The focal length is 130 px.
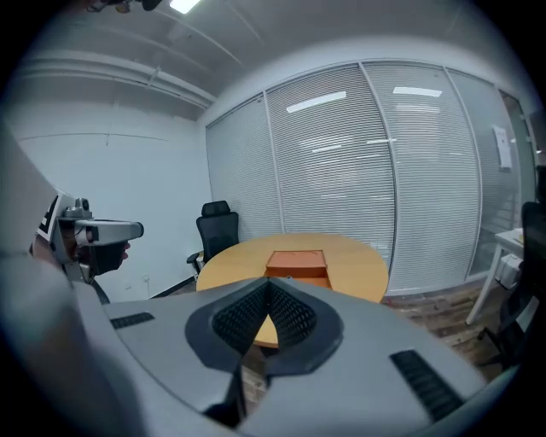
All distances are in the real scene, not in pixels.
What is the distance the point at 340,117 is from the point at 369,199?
77.4 centimetres

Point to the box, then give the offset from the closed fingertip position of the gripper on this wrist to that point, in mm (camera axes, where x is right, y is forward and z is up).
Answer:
[297, 263], offset (105, 395, -140)

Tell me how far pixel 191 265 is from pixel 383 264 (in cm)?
218.0

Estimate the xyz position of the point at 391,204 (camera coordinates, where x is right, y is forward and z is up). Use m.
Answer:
(1.000, 0.866, 0.098)

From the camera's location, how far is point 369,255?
55.8cm

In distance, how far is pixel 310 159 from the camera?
1115mm

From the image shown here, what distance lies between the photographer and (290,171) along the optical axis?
122.6 centimetres

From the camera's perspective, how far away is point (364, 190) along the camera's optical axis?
0.956m

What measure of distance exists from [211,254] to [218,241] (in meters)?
0.178

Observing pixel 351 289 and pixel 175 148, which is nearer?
pixel 351 289

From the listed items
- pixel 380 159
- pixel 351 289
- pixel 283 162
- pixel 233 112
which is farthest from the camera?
pixel 233 112

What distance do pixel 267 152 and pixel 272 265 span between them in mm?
1189

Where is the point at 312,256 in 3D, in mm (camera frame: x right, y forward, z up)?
(173, 538, -178)

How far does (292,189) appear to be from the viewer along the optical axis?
1.251m

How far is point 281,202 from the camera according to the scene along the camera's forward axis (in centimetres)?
132.4

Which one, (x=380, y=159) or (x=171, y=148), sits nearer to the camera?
(x=380, y=159)

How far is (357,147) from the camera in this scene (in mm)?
913

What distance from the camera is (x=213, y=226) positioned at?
4.809ft
